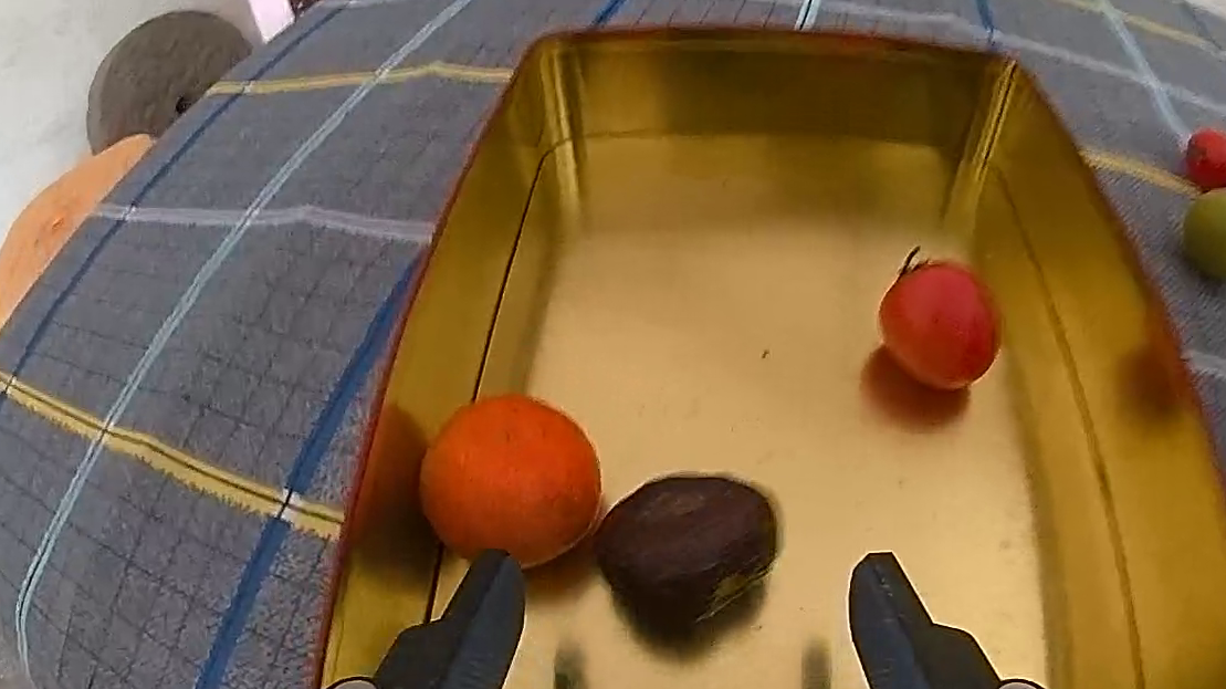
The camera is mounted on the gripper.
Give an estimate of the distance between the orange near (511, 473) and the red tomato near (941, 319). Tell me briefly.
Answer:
Straight line: 11.2 centimeters.
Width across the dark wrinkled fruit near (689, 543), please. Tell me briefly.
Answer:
That'd be about 3.8 centimeters.
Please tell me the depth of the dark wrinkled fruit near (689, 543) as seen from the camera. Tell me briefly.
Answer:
Approximately 13.4 centimeters.
